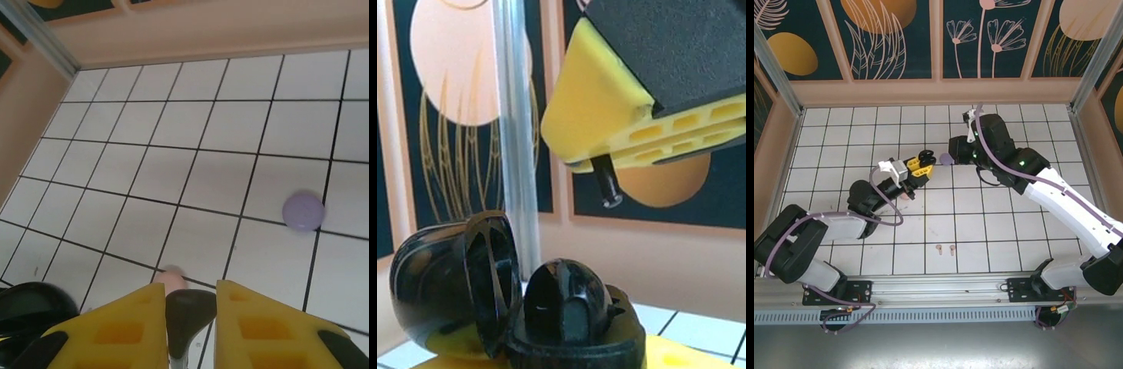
Who's closer to the camera, the open black case at (568, 330) or the spot at (745, 315)? Answer in JSON.
Answer: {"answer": "open black case at (568, 330)"}
How much distance lies between the open black case at (568, 330) and the spot at (745, 315), point to point (centimetres)? Answer in JSON.
Answer: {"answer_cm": 73.1}
farther from camera: the spot at (663, 119) or the spot at (419, 150)? Answer in JSON.
Answer: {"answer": "spot at (419, 150)"}
i need the depth for the spot at (411, 257)
Measure in centimetres. Answer in JSON.
Answer: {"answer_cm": 6.9}
Which is the closer of the two, the spot at (604, 116) or the spot at (447, 215)? Answer in JSON.
Answer: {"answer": "spot at (604, 116)"}
How far off is the spot at (632, 263) from whoever took this picture (centimetres)? Answer in JSON.
Answer: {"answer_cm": 80.7}
